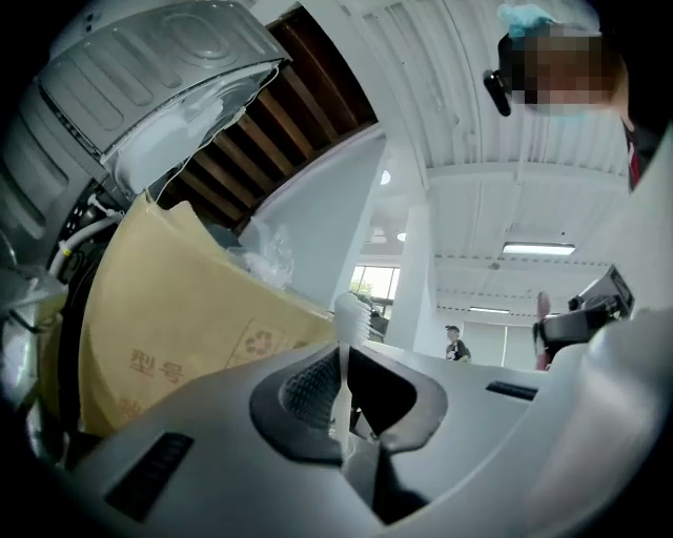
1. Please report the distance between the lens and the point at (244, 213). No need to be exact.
Approximately 1.65m
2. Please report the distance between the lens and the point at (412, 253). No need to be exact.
Approximately 1.52m
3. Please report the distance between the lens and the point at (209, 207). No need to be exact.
Approximately 1.51m
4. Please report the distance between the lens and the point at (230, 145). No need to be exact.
Approximately 1.12m
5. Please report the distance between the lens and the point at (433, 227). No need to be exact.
Approximately 2.29m
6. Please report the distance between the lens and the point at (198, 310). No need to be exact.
Approximately 0.12m
